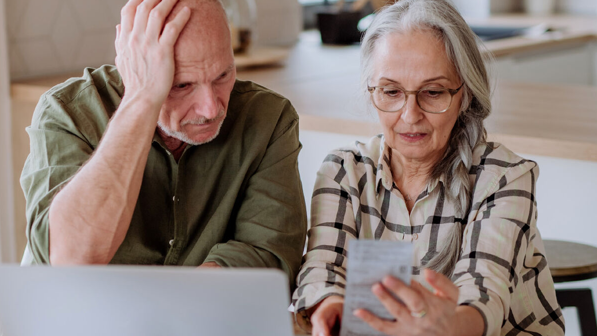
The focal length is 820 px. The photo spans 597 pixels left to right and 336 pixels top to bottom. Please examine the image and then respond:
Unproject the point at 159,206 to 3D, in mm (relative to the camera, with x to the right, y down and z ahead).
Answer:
(-246, 69, 1457)

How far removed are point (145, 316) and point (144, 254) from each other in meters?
0.53

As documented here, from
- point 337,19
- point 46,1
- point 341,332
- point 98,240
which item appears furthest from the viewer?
point 337,19

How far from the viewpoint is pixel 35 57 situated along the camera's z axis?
2643 mm

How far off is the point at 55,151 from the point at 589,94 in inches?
70.8

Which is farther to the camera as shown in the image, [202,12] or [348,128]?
[348,128]

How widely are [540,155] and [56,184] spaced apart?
120 cm

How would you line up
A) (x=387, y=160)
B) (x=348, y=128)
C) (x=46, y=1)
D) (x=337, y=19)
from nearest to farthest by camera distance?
(x=387, y=160) < (x=348, y=128) < (x=46, y=1) < (x=337, y=19)

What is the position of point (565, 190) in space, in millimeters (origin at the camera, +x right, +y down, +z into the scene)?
(719, 61, 2198)

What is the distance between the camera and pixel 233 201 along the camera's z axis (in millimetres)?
1436

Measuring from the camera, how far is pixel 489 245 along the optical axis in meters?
1.28

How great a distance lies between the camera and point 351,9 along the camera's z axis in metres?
3.63

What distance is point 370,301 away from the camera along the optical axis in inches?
37.7

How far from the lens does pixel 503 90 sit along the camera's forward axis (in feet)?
8.76

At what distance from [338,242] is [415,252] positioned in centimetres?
14

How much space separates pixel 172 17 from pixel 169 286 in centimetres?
55

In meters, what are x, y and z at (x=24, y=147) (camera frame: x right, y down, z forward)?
(-0.86, -0.06, 2.57)

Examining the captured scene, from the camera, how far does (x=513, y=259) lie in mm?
1296

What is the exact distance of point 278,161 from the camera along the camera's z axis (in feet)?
4.82

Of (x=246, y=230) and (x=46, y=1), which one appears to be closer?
(x=246, y=230)

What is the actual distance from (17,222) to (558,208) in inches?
64.2

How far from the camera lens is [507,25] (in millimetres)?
4108

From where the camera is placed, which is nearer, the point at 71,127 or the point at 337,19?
the point at 71,127
